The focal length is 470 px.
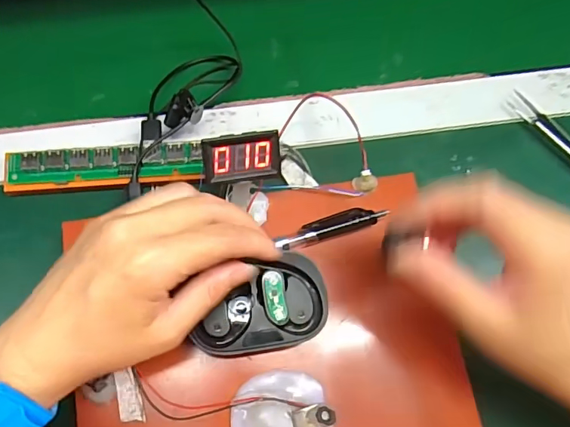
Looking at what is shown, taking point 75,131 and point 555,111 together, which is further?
point 555,111

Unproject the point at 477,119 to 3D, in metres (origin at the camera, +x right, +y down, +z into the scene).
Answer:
(0.142, -0.069, 0.386)

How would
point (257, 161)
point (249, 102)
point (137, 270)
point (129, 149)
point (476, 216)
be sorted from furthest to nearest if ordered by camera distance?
point (249, 102)
point (129, 149)
point (257, 161)
point (476, 216)
point (137, 270)

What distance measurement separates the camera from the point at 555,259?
226 mm

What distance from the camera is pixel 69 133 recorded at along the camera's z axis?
0.35 meters

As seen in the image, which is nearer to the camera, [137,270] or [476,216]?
[137,270]

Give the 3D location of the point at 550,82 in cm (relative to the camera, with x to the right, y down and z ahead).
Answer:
(20.1, -9.8, 40.5)

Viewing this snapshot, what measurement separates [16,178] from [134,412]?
0.602 ft

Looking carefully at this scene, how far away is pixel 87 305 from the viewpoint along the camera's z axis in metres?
0.20

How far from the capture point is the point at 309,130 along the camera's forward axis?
37.1 cm

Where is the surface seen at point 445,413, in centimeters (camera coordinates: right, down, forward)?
(10.2, 12.9, 30.4)

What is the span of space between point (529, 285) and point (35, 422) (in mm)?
240

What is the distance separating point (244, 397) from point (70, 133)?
0.772 ft

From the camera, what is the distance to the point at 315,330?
0.934ft

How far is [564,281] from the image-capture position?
0.762 ft

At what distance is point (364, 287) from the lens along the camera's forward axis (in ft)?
1.18

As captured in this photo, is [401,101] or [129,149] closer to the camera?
[129,149]

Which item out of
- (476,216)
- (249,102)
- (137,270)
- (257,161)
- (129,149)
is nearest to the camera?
(137,270)

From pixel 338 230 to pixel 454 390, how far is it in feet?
0.41

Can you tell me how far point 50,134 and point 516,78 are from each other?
360 mm

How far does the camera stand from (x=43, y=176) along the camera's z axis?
0.32 m

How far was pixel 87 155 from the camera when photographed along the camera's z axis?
0.32 meters
